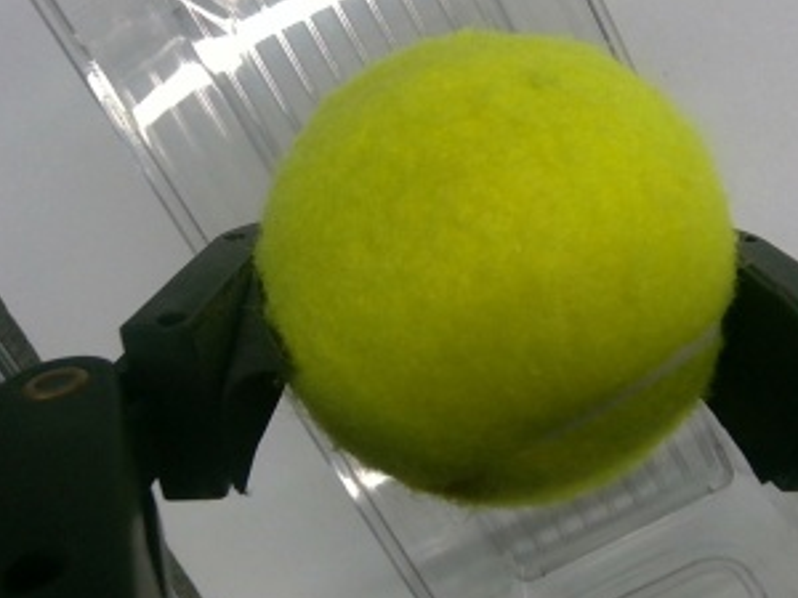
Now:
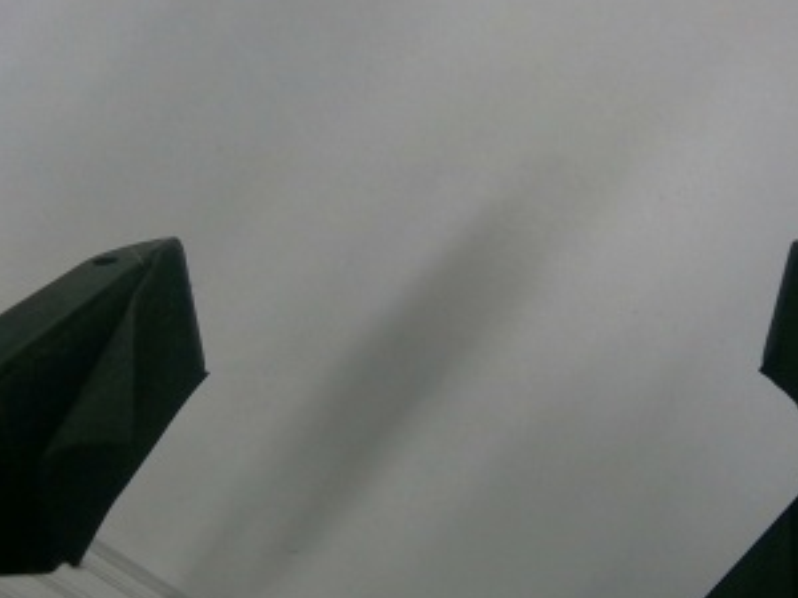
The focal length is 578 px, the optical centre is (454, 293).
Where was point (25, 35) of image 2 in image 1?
out of view
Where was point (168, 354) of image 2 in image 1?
on the gripper
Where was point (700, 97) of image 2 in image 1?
out of view
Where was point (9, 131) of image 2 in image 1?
[794, 20]
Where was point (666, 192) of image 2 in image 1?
out of view
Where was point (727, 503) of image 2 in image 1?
out of view
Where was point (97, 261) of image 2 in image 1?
on the gripper
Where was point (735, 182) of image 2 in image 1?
out of view
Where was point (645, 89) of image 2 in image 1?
out of view
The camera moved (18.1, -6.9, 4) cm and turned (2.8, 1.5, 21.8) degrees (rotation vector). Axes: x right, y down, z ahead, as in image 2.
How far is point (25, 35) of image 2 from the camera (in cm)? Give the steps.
Match in image 1: out of view, so can't triangulate
Estimated depth: about 14.6 cm
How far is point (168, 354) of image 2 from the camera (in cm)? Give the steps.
Match in image 1: it moves with the camera, so can't triangulate
Estimated depth: about 8.2 cm
